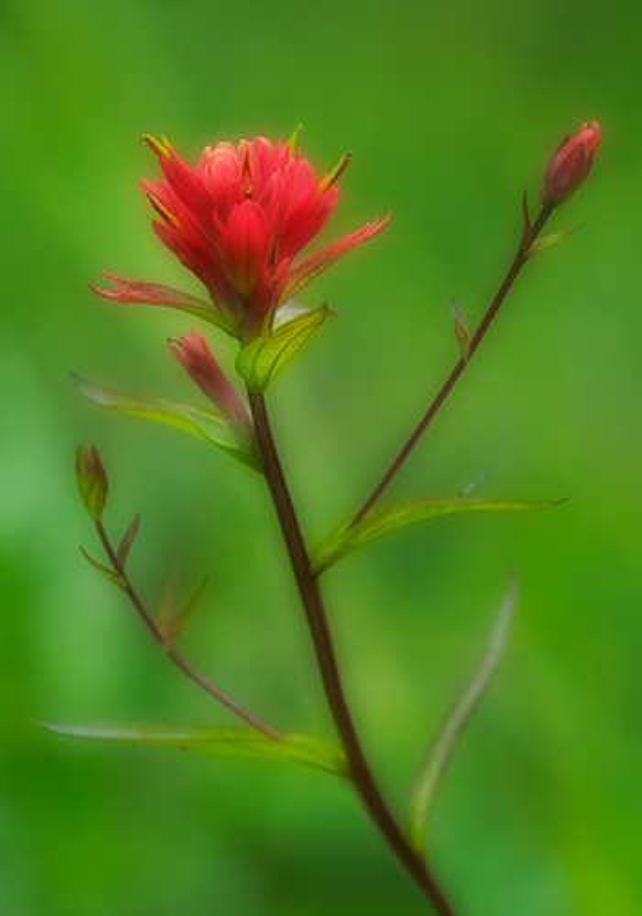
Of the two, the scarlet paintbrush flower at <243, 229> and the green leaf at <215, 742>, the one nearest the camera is the scarlet paintbrush flower.
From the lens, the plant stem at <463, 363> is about 25.2 centimetres away.
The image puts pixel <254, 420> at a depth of 25.2 centimetres.
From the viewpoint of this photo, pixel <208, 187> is 23.7 centimetres away.
